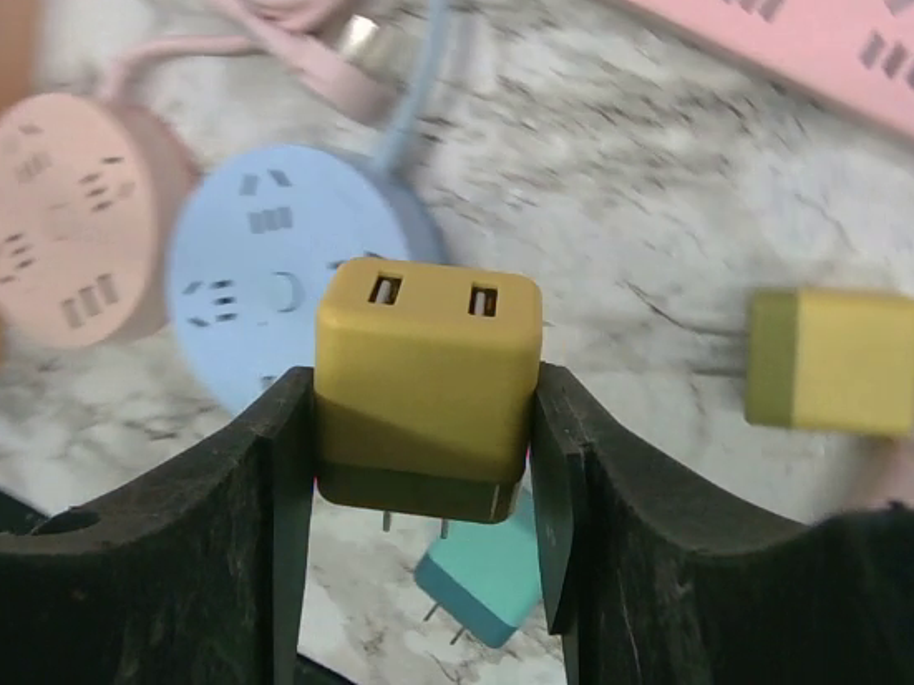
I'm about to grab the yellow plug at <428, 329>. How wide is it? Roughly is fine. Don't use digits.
Four centimetres
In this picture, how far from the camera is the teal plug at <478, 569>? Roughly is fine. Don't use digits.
Twenty-five centimetres
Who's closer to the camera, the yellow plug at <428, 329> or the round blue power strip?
The yellow plug
